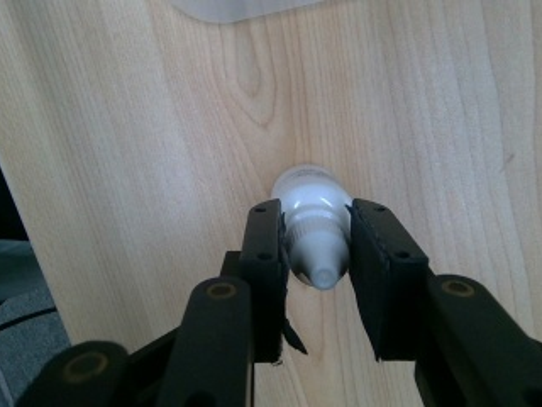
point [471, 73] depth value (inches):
6
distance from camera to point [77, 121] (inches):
6
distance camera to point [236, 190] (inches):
6
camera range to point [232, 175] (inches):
6
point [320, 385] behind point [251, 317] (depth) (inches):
5
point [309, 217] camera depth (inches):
4
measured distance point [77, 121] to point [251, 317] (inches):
5
